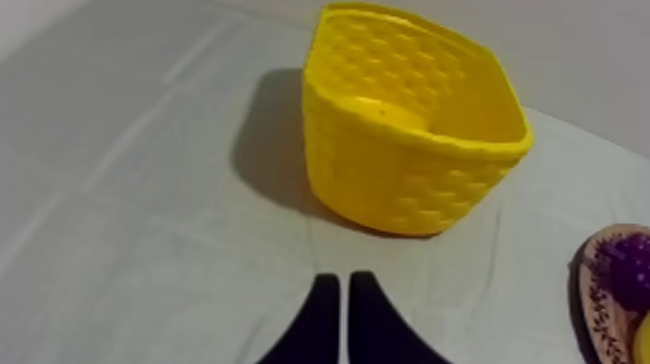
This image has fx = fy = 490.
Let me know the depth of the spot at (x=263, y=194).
Maybe 16.0 inches.
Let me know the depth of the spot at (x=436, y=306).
Maybe 14.2 inches.
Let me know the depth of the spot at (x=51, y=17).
Maybe 20.9 inches.
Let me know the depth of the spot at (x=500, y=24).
Maybe 24.3 inches.
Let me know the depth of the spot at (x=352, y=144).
Maybe 13.4 inches.
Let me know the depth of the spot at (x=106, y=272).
Maybe 12.1 inches.
